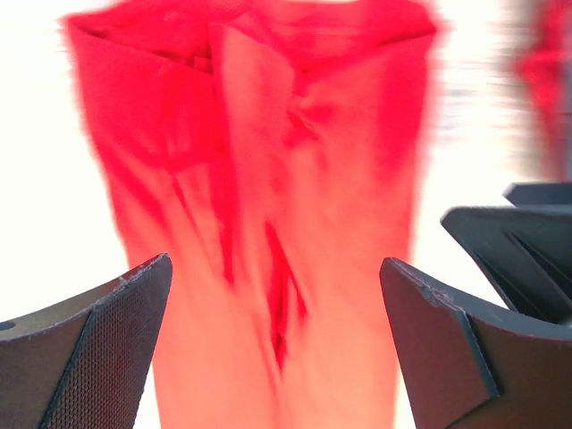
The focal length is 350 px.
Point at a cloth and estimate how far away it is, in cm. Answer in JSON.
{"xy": [253, 125], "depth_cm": 27.1}
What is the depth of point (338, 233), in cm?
31.6
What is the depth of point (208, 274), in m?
0.286
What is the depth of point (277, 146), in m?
0.282
